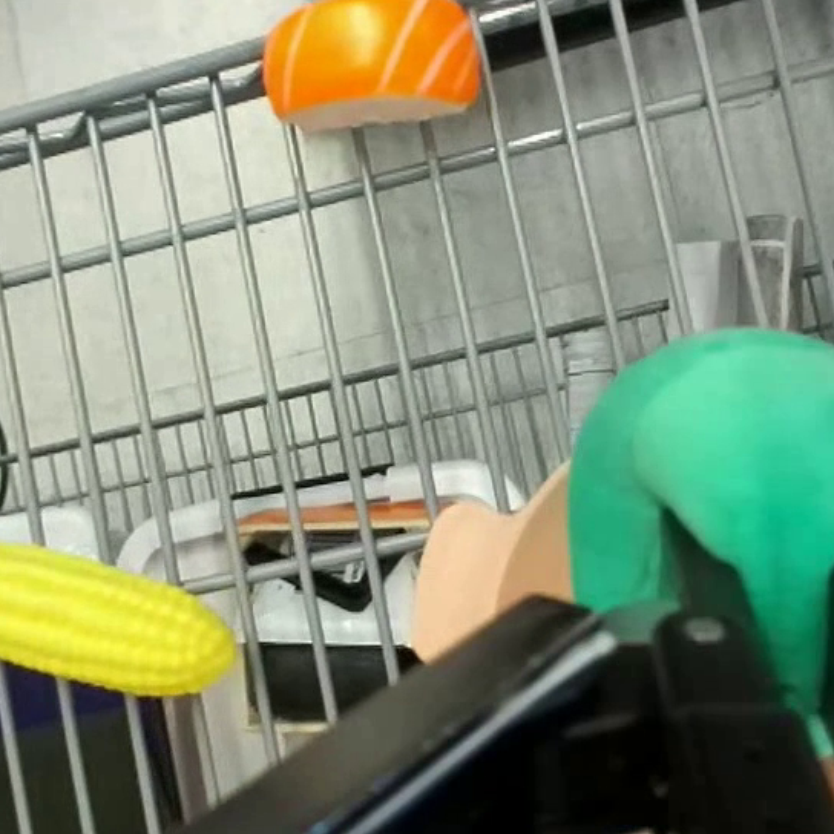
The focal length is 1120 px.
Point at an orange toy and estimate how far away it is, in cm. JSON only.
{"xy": [368, 57], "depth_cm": 28.9}
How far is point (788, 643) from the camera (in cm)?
15.0
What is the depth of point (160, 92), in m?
0.335
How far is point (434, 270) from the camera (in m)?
1.073
